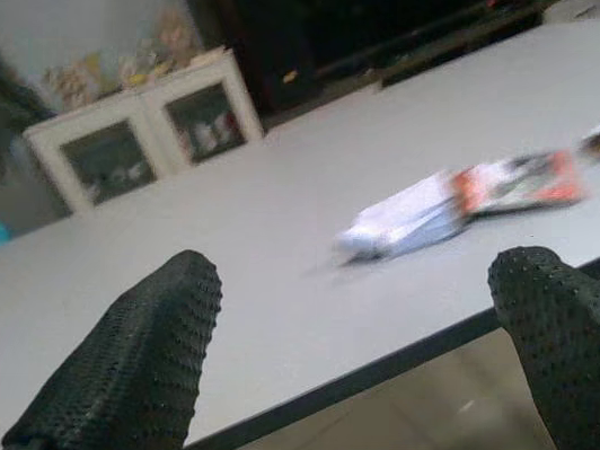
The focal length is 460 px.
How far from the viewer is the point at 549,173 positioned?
0.337 metres

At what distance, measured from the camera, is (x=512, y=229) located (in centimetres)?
30.3

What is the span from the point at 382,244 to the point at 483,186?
3.77 inches

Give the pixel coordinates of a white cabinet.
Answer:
(142, 135)

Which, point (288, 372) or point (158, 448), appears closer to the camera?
point (158, 448)

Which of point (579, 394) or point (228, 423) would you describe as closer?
point (579, 394)

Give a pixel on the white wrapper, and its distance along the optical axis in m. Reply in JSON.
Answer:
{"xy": [402, 218], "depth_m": 0.326}

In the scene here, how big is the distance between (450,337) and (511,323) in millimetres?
159

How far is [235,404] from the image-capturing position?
25.2cm

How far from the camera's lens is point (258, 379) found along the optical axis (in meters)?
0.263

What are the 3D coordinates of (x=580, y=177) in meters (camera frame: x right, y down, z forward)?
(0.209, -0.035, 0.331)

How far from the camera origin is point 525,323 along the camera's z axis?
0.292 feet

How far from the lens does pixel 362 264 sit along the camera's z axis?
1.080ft

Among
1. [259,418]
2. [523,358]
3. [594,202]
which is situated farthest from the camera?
[594,202]

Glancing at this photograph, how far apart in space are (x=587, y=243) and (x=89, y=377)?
0.285 metres

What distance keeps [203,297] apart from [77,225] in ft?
2.481

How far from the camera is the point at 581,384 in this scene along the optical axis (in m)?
0.070

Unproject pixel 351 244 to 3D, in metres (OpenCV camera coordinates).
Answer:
(0.037, 0.014, 0.328)

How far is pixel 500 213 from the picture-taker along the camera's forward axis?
32.3 centimetres
